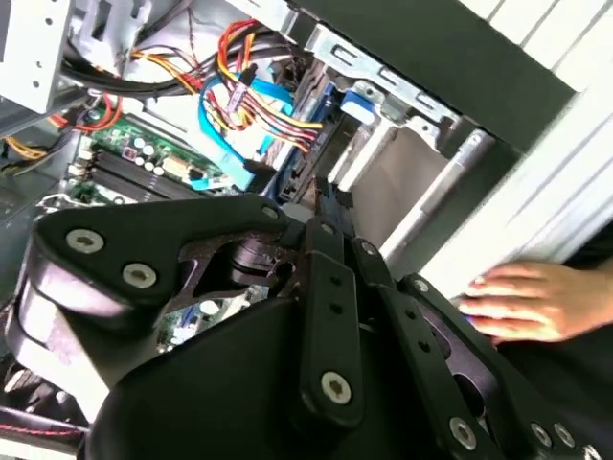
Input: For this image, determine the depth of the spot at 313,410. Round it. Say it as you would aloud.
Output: six centimetres
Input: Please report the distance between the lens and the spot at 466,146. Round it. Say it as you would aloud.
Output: nineteen centimetres
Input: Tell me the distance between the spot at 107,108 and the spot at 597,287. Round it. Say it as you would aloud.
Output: fifty-three centimetres
